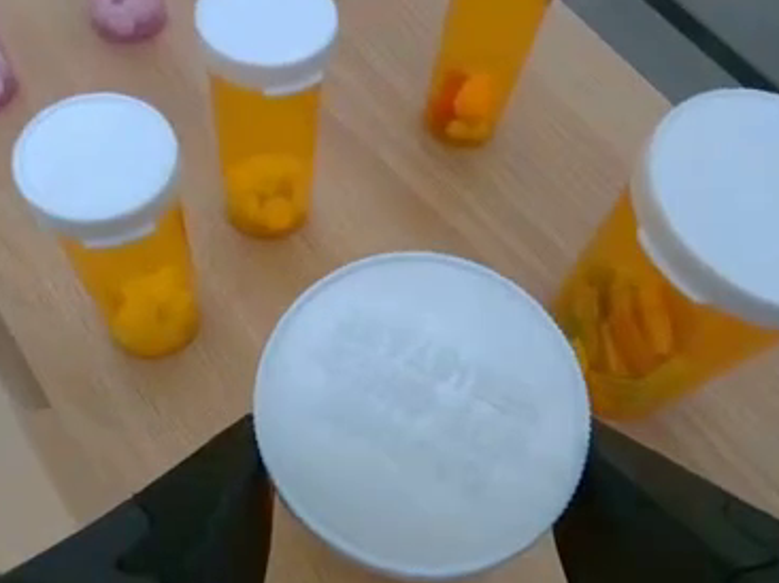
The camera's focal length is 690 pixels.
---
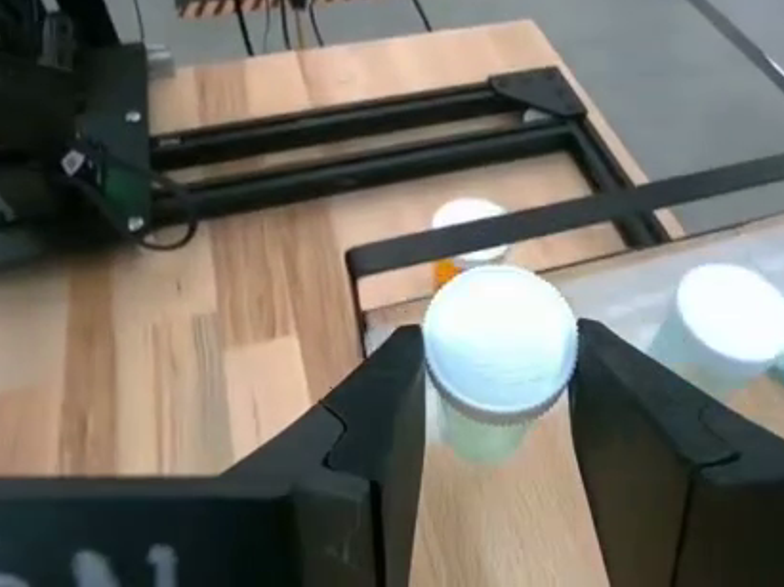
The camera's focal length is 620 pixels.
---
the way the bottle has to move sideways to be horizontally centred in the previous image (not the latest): right.
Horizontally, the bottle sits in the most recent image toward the right.
